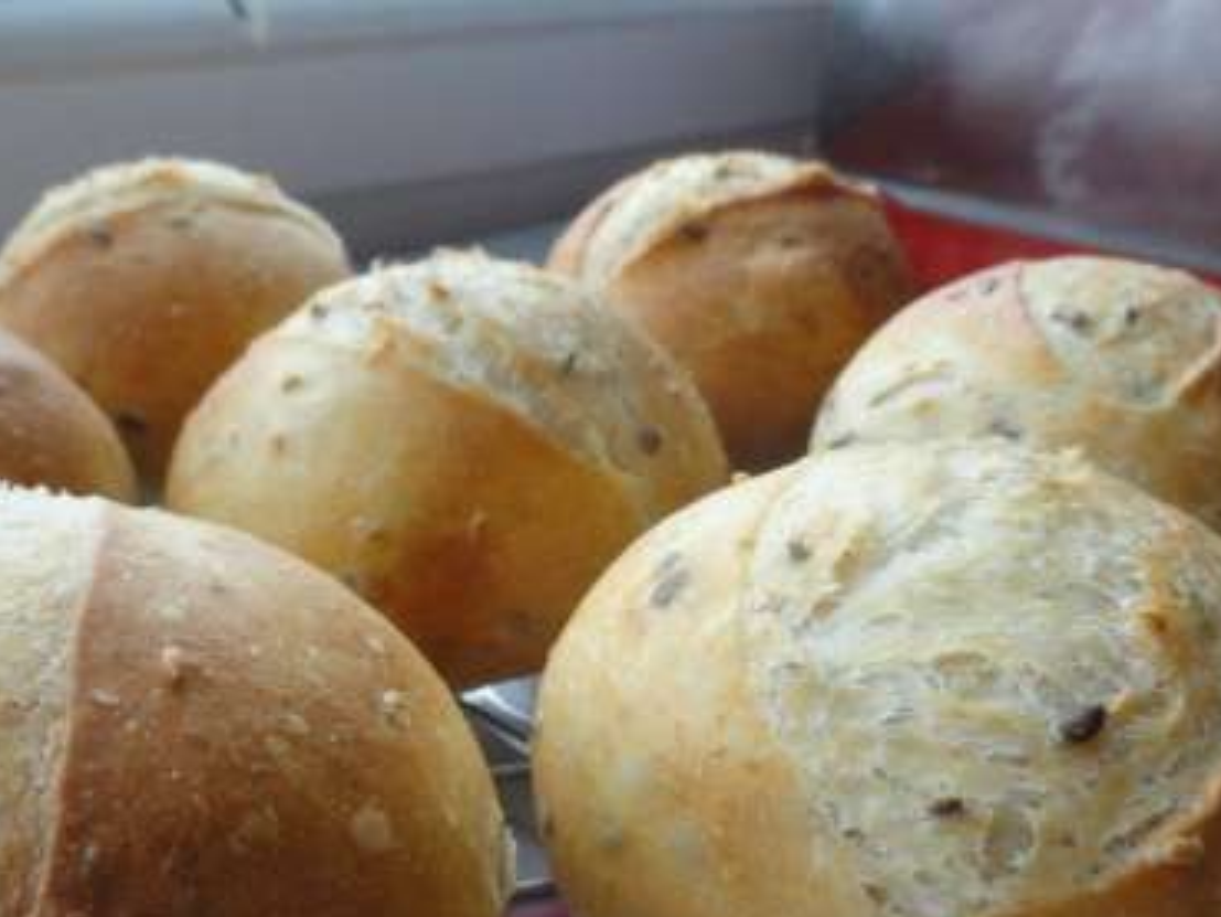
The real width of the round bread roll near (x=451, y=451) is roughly 3.3 inches.
